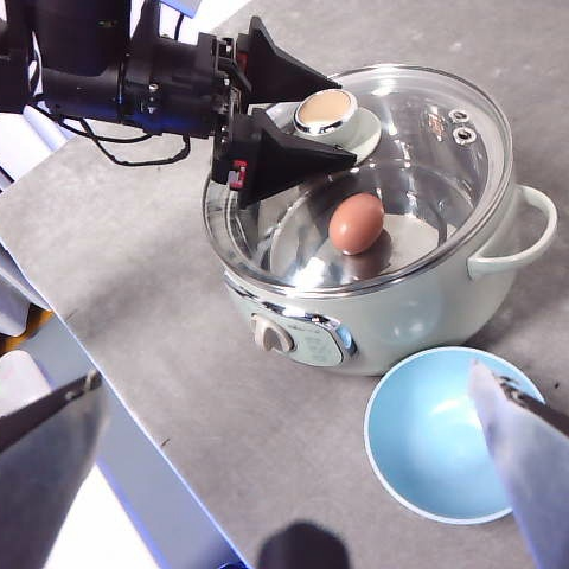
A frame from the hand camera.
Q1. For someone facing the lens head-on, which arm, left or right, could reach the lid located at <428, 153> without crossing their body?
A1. Left.

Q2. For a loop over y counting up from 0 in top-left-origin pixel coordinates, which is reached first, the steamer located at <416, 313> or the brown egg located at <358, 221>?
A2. The brown egg.

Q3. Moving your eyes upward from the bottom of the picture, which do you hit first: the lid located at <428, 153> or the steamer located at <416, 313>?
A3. The steamer.

